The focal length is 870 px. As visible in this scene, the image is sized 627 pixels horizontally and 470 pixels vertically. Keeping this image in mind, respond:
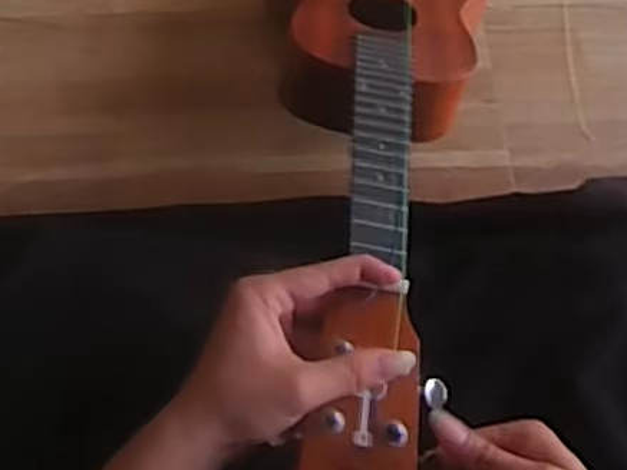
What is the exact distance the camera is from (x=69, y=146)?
78.3 centimetres

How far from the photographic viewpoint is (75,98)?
0.804 meters

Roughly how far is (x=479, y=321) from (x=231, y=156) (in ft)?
0.983

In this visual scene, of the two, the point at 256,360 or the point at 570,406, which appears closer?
the point at 256,360

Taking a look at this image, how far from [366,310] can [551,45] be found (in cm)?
48.5

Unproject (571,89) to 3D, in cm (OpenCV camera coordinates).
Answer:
(24.8, -14.2, 86.2)

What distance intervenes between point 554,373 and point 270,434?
19.4 centimetres

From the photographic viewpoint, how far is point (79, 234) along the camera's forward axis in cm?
56.9

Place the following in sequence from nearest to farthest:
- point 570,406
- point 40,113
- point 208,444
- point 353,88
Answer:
point 208,444 < point 570,406 < point 353,88 < point 40,113

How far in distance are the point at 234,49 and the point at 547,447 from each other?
1.608 feet

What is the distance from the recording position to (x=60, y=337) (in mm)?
541

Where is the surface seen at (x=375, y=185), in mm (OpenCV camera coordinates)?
(39, -32, 567)

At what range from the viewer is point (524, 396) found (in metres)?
0.549

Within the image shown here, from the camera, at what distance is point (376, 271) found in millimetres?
501

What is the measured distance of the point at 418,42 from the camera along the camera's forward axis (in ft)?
2.269

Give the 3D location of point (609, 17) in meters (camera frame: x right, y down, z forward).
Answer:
(0.296, -0.220, 0.896)

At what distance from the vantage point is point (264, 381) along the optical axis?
46.0 centimetres

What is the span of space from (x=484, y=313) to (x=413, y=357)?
0.382ft

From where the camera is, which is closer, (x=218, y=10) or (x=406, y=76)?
(x=406, y=76)

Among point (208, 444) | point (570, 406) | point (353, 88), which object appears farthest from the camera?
point (353, 88)

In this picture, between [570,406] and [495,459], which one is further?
[570,406]

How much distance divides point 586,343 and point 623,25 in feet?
1.512

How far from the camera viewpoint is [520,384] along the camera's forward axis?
1.817ft
